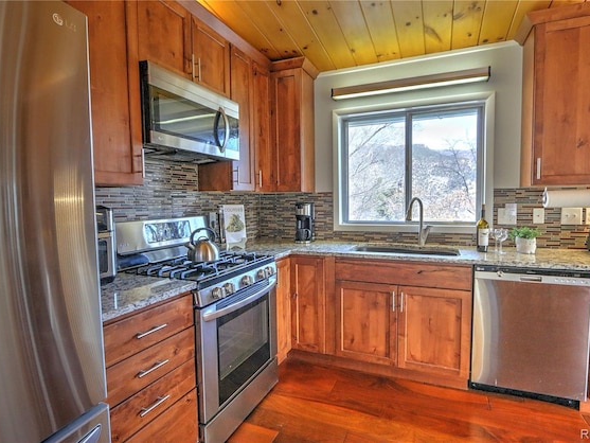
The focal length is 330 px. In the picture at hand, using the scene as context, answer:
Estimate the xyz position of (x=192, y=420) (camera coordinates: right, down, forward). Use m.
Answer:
(-0.47, 0.91, 1.53)

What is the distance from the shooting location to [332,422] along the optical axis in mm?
1842

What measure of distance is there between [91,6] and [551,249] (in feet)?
9.90

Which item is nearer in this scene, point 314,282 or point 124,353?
point 124,353

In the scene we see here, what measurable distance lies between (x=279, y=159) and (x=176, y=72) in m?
1.14

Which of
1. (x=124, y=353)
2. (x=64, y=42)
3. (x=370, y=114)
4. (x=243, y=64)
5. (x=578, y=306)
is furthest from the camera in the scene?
(x=370, y=114)

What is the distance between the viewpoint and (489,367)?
1992mm

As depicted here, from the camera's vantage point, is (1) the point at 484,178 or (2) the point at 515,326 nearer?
(2) the point at 515,326

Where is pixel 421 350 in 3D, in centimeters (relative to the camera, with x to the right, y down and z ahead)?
(85, 86, 215)

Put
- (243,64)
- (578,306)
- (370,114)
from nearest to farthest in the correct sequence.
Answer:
1. (578,306)
2. (243,64)
3. (370,114)

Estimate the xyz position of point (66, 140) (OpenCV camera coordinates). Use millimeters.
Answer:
(-608, -216, 906)

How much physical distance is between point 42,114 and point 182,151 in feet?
3.26

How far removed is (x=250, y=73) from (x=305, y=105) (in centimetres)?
53

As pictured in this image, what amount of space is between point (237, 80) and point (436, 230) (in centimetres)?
190

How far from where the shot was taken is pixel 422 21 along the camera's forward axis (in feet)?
6.81

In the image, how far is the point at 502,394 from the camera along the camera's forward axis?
79.1 inches

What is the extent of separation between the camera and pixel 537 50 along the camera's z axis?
2015mm

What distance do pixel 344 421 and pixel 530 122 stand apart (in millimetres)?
2226

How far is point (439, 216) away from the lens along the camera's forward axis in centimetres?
265

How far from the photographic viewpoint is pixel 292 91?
2703 mm

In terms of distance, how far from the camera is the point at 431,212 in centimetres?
267

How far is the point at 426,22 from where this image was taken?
209 cm

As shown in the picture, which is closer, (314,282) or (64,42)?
(64,42)
